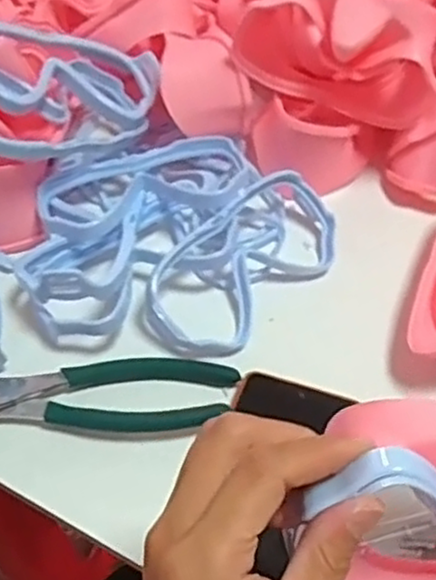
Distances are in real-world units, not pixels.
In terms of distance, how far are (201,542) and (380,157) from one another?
42.0 cm

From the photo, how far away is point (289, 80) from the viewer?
548 mm

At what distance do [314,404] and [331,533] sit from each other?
0.207 m

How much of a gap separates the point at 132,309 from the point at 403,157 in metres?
0.228

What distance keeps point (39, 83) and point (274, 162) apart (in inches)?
6.90

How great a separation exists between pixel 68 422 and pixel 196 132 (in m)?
0.234

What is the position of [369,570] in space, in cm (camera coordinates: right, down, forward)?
(6.3, 11.7, 28.7)

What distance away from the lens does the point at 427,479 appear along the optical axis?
24.3 cm

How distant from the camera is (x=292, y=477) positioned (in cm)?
23.0

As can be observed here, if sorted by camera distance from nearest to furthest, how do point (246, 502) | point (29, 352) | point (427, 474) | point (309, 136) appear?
point (246, 502)
point (427, 474)
point (29, 352)
point (309, 136)

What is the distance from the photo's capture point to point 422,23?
494 mm

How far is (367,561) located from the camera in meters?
0.290

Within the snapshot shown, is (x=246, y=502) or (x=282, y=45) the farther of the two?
(x=282, y=45)

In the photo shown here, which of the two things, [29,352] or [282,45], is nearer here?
[29,352]

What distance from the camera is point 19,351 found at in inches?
18.93

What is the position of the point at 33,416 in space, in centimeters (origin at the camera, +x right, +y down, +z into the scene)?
(-11.5, 7.9, 43.6)

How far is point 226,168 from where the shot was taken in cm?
56.4

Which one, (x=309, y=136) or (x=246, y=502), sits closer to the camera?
(x=246, y=502)

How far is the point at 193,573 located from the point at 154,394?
0.805 ft

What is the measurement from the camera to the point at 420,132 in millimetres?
533

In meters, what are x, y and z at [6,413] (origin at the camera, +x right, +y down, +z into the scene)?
(-0.132, 0.077, 0.439)

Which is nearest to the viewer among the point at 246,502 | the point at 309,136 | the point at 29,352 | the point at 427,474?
the point at 246,502

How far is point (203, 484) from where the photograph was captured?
0.788ft
